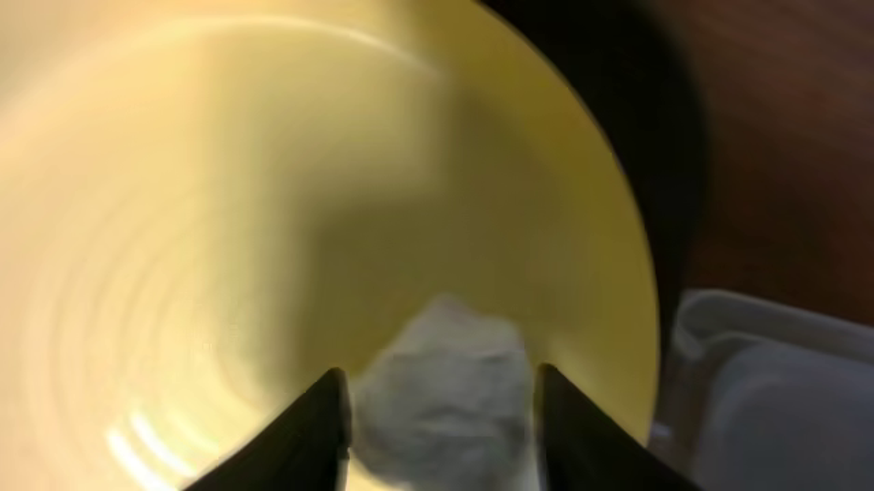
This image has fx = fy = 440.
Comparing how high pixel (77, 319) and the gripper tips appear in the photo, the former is higher.
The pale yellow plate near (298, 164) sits 2.7 in from the gripper's fingertips.
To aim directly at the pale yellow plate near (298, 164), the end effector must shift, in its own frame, up.
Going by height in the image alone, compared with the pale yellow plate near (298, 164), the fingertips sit lower.
